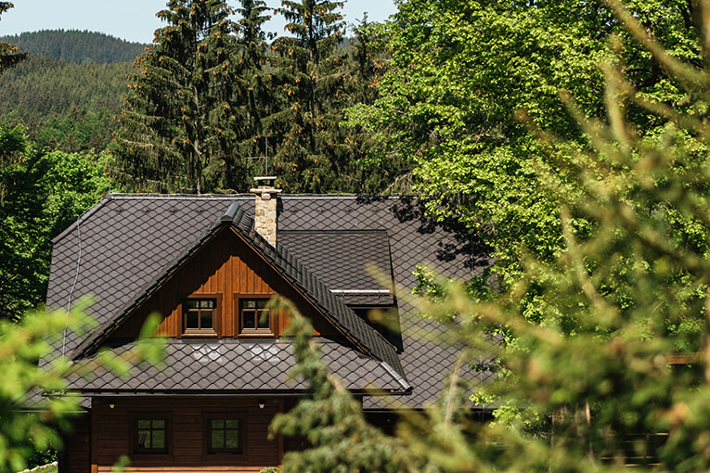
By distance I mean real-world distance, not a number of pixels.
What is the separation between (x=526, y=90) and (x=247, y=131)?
1182 inches

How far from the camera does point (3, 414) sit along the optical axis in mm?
4472

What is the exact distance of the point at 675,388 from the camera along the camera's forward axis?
341cm

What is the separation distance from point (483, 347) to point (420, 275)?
1840 cm

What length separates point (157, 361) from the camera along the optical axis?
396 centimetres

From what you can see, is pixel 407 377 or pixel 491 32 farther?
pixel 407 377

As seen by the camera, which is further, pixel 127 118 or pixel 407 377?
pixel 127 118

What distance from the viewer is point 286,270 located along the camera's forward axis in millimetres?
23536

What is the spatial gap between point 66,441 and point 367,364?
26.0 ft

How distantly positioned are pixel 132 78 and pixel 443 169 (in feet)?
105

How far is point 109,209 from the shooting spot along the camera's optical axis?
1101 inches

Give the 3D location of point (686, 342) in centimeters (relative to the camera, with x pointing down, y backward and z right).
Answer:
(48, -441, 149)

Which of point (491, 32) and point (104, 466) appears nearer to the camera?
point (491, 32)

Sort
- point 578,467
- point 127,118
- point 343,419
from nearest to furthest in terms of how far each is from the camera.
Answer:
1. point 578,467
2. point 343,419
3. point 127,118

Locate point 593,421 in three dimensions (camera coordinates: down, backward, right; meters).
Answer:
(0.71, -3.75, 0.91)

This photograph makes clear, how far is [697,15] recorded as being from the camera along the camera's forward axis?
4344mm

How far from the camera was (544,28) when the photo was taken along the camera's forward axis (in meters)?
17.8

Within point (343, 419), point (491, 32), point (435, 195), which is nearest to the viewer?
point (343, 419)

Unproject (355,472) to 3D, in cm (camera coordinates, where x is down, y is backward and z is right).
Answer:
(129, -526, 0)

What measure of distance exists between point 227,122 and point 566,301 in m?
43.2

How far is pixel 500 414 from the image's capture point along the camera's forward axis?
57.6 feet

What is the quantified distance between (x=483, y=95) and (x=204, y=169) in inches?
1078

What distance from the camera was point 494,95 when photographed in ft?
63.5
